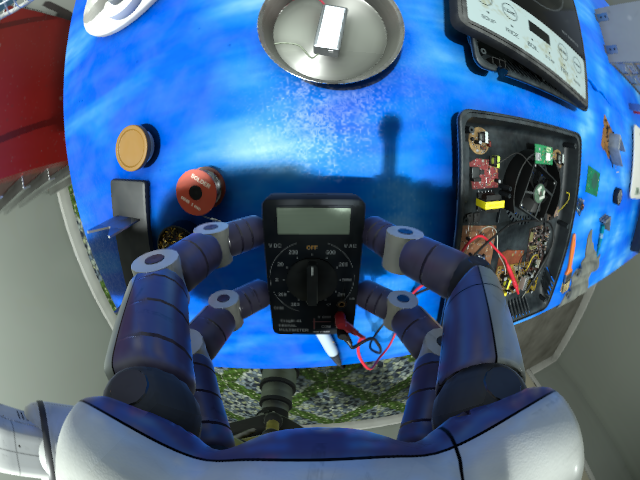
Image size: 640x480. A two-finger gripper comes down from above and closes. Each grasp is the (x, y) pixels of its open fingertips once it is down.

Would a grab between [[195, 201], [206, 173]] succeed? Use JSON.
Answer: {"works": false, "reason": "too_narrow"}

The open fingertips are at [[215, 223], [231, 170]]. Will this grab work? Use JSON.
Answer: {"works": false, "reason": "slips"}

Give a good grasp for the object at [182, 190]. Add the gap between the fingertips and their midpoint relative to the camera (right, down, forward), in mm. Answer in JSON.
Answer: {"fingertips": [[192, 160], [215, 216]], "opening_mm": 76, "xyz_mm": [-141, -62, 265]}

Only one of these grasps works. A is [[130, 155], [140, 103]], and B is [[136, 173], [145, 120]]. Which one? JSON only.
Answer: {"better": "B", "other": "finger_hits_object"}

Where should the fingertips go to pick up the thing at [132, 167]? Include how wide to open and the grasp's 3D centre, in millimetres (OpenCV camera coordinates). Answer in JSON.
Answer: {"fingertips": [[140, 117], [141, 177]], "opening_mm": 82, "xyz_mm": [-237, -122, 240]}

